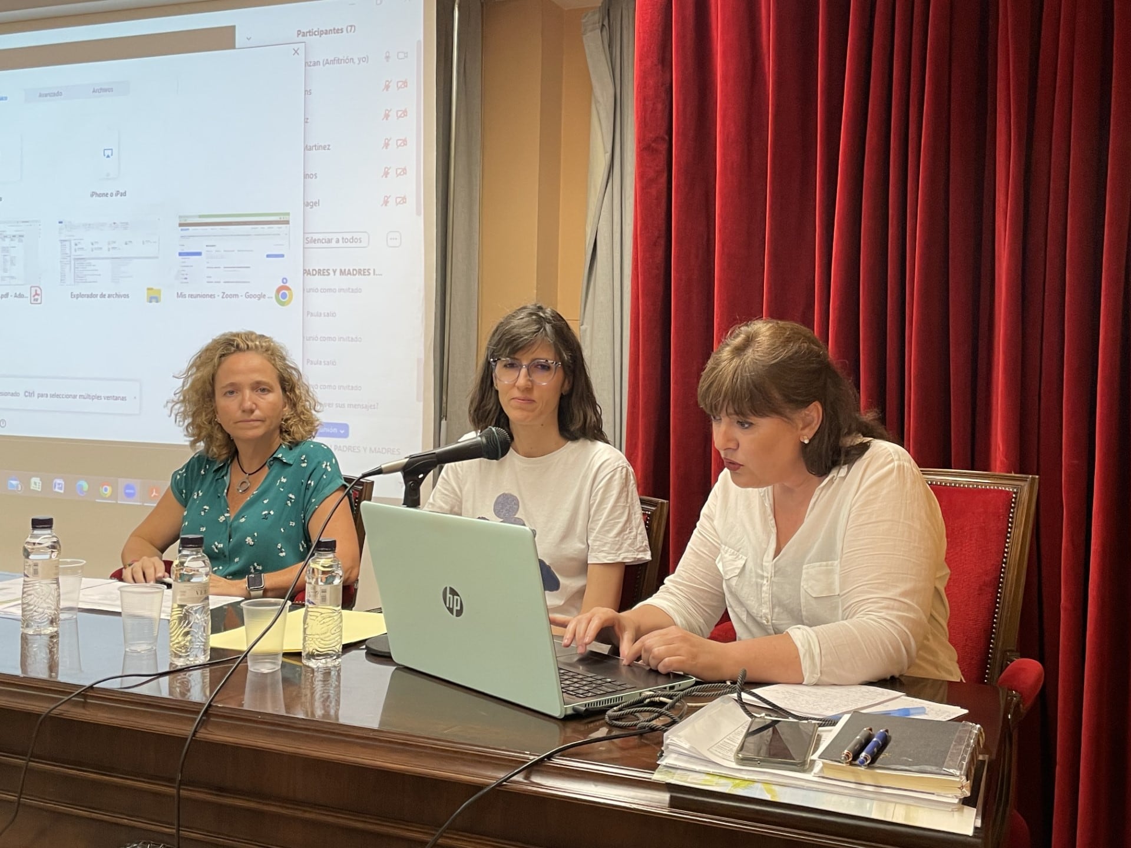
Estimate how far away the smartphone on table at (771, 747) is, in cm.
109.8
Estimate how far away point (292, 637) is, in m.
1.65
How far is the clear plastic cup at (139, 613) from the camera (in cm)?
154.0
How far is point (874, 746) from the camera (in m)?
1.04
